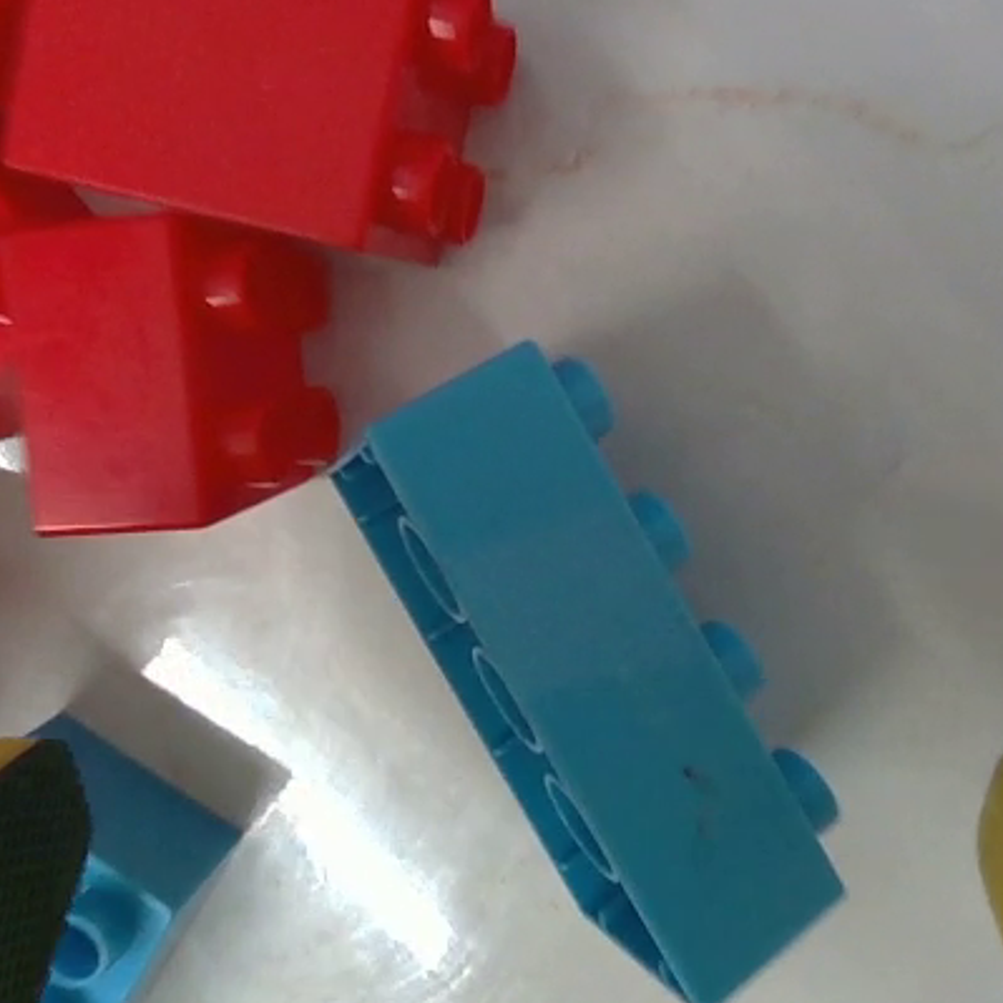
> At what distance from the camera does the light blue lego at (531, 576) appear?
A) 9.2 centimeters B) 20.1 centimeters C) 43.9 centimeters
A
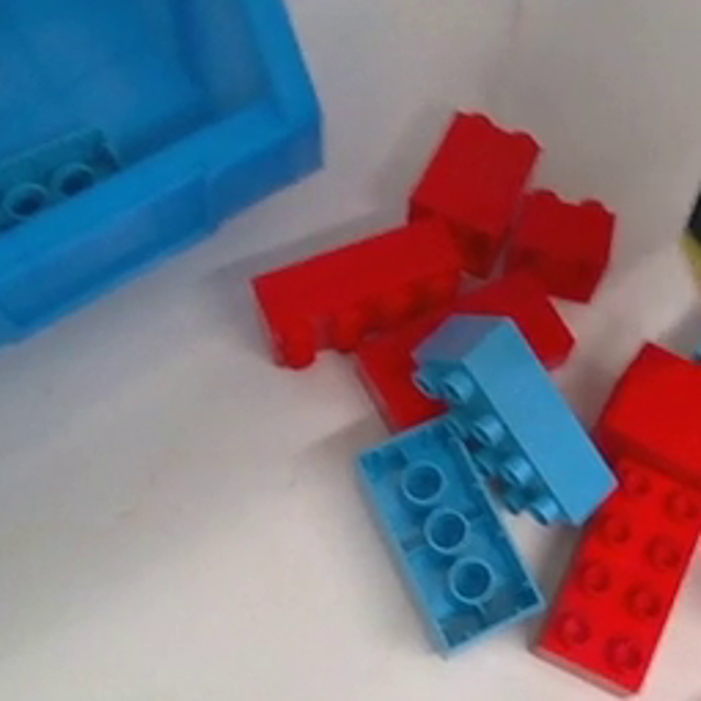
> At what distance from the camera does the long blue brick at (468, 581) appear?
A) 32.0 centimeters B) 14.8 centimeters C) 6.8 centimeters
A
